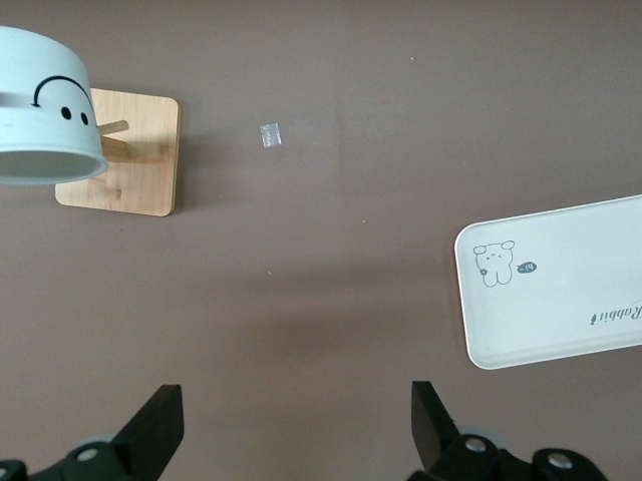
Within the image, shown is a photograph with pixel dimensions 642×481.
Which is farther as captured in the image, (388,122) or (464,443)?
(388,122)

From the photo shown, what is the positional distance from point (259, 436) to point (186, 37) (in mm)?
583

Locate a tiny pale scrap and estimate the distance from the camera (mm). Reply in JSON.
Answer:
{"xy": [269, 134], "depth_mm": 534}

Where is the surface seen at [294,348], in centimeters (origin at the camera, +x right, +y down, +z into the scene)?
(-4.4, 15.2, 57.2)

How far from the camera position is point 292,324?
0.57 metres

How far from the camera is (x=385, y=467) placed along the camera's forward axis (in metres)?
0.60

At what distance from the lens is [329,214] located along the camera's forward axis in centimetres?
54.8

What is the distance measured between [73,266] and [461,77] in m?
0.61

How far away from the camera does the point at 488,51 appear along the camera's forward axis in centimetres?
52.1

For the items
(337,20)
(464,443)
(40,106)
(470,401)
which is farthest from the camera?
(470,401)

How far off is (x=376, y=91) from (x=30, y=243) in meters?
0.53

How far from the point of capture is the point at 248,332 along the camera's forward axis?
1.867 ft

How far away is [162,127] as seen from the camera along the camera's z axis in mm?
523

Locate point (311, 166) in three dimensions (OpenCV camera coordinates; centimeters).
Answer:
(-1.8, -10.8, 54.0)

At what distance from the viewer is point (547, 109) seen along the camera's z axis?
1.740 feet

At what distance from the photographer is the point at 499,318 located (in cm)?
56.3

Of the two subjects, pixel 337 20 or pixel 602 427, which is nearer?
pixel 337 20

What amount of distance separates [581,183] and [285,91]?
0.43 m
